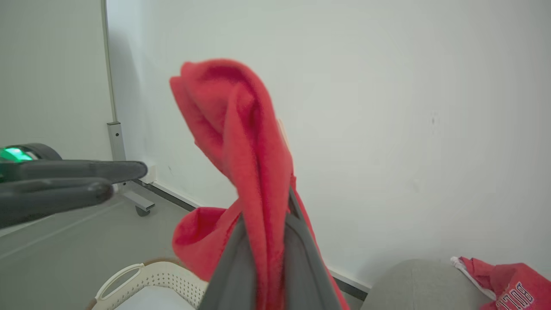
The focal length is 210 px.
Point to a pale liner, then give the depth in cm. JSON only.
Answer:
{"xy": [150, 299], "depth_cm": 53.5}

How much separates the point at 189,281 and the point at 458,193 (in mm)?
714

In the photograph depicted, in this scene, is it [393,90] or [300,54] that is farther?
[300,54]

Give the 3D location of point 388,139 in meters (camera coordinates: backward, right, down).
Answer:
(-0.512, 0.284, -0.078)

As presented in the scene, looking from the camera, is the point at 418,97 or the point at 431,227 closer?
the point at 418,97

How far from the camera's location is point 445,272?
1.294 feet

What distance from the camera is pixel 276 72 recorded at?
590 millimetres

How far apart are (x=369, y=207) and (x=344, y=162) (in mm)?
147

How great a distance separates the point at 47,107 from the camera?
611 mm

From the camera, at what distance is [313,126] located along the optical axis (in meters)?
0.591

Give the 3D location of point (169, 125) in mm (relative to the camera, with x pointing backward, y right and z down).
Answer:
(-863, -433, -188)

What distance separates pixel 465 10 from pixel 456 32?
3.9 centimetres

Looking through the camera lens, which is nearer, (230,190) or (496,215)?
(496,215)

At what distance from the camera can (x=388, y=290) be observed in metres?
0.411

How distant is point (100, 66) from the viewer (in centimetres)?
70.8

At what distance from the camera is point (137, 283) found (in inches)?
20.55

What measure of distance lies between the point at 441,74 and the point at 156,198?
116.4 cm

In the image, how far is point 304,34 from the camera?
0.525 meters
